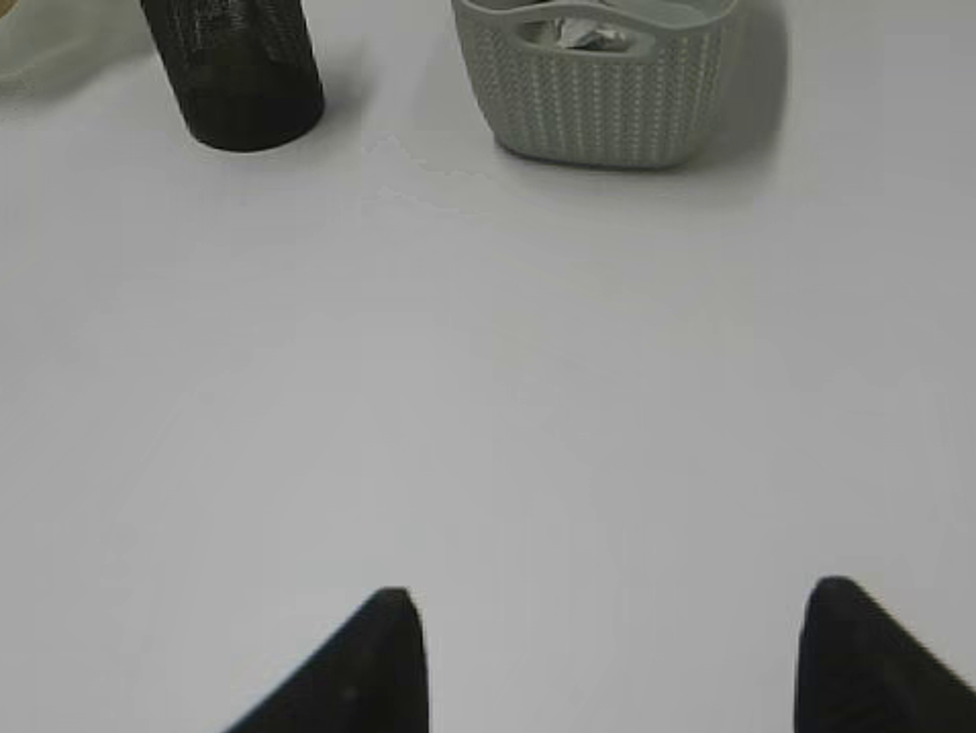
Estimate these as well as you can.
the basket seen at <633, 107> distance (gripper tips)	423 millimeters.
